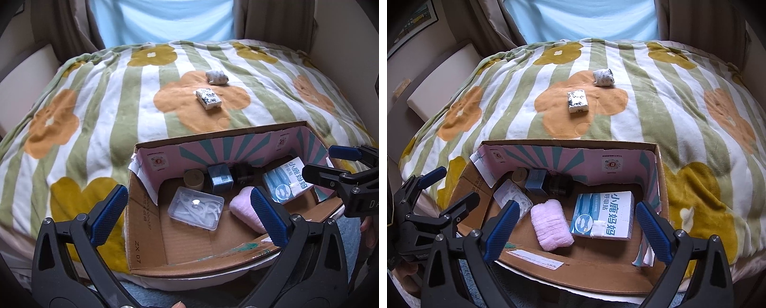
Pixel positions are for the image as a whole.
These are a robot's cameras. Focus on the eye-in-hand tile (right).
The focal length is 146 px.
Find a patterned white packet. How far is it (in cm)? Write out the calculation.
Position in the image: (577, 101)
Opposite edges: (567, 102), (587, 100)
Size in the image = sqrt((587 - 567)**2 + (102 - 100)**2) = 20 px
Real size ~ 4.7 cm
Depth = focal length * real size / size in the image = 146 * 4.7 / 20 = 34.3 cm
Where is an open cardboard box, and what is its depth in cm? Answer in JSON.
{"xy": [661, 180], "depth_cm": 13.1}
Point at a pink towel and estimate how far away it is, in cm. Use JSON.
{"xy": [551, 227], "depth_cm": 18.5}
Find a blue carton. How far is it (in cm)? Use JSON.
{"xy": [536, 181], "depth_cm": 23.8}
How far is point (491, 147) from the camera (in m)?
0.244
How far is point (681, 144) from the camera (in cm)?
22.4
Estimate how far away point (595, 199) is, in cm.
19.8
